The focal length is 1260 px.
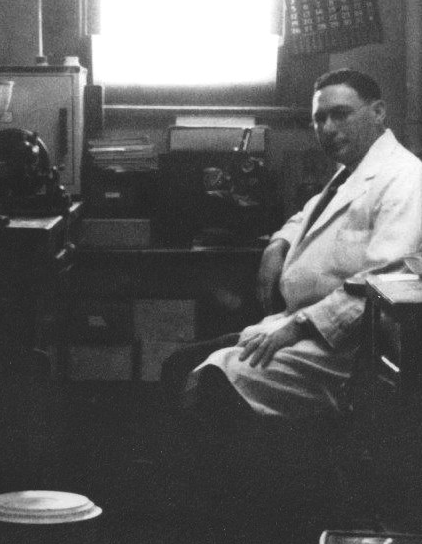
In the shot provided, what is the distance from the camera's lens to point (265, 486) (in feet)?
14.1

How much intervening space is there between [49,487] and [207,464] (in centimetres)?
69

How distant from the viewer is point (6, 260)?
12.4 ft

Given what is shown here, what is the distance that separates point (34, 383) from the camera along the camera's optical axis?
3.96 m

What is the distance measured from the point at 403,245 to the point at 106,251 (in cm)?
195

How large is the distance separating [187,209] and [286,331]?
1888 mm

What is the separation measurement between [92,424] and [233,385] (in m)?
1.81

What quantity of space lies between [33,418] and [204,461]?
34.6 inches

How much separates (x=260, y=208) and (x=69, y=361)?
106cm

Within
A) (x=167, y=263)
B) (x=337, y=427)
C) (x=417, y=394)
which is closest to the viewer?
(x=417, y=394)

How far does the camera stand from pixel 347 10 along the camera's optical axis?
18.4 feet

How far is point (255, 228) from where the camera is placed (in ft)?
17.4

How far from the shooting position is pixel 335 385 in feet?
11.7

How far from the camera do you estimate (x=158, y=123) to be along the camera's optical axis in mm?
5974

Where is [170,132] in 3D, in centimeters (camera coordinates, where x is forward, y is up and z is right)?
(568, 63, -18)

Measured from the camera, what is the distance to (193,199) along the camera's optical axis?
212 inches

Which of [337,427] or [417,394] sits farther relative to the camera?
[337,427]

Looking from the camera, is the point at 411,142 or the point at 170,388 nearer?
the point at 170,388

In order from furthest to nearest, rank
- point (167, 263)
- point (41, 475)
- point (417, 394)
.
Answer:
point (167, 263) → point (41, 475) → point (417, 394)

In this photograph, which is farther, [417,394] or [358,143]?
[358,143]

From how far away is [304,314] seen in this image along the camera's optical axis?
3573 millimetres

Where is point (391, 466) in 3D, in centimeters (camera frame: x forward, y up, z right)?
(366, -56, 52)

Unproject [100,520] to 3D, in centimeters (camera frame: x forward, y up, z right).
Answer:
(394, -77, -34)
